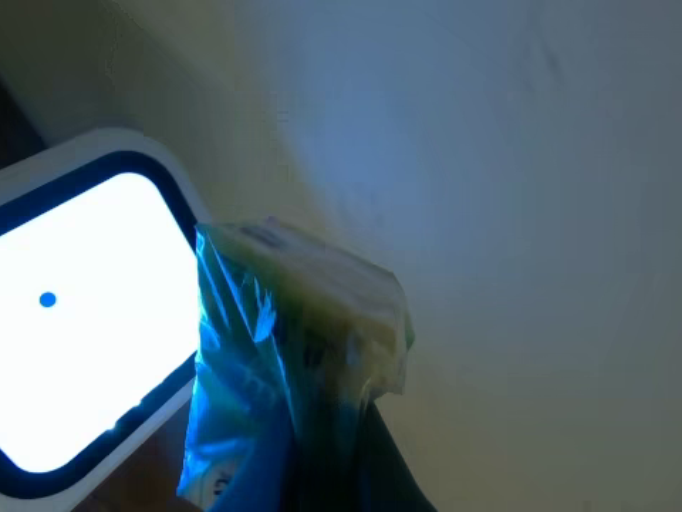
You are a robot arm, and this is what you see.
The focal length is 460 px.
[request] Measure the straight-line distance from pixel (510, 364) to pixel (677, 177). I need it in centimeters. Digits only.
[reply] 9.9
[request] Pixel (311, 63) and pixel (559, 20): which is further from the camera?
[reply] pixel (311, 63)
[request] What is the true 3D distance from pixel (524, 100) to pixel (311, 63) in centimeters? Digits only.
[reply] 6.9
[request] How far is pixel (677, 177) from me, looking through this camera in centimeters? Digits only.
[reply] 14.2
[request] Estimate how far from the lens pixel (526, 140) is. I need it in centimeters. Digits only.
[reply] 14.8
